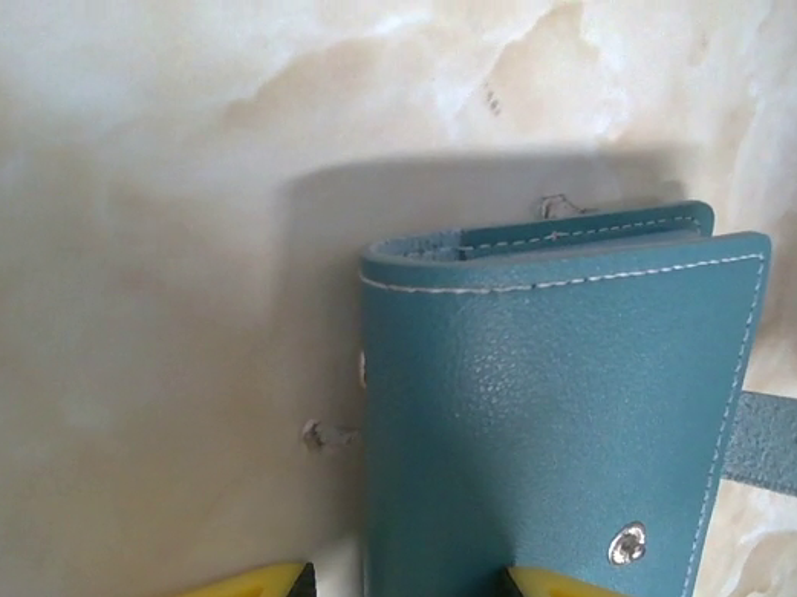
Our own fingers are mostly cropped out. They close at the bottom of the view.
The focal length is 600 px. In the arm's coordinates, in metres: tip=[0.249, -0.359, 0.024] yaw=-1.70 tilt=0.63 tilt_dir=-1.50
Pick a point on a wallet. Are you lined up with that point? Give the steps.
Wallet: at (560, 414)
Where the gripper would land if lowered vertically: (408, 592)
Offset right in the picture ~ 0.018 m
Offset up in the picture ~ 0.030 m
Picture right, in the arm's axes = (cos(yaw), sin(yaw)) = (cos(-1.70), sin(-1.70)) = (-0.129, -0.992)
Picture up, in the arm's axes = (-sin(yaw), cos(yaw)) = (0.992, -0.129)
Move = offset right * picture right + offset up * picture up = 0.018 * (-0.129, -0.992) + 0.030 * (0.992, -0.129) = (0.027, -0.022) m
Goal = tip + move = (0.249, -0.359) + (0.027, -0.022) = (0.276, -0.381) m
Distance to move = sqrt(0.027**2 + (-0.022)**2) = 0.035 m
Lined up (within 0.02 m)? 0.035 >= 0.02, so no
